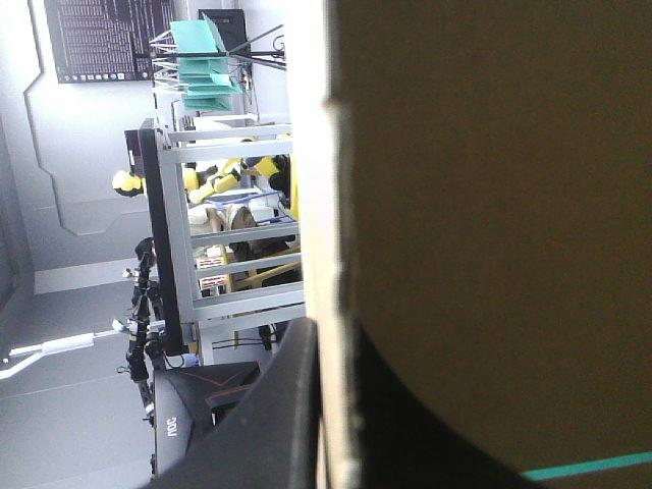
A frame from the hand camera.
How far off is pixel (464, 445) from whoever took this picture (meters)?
0.07 metres.
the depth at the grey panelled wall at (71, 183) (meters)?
5.14 metres.
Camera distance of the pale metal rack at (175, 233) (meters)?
1.67 metres.
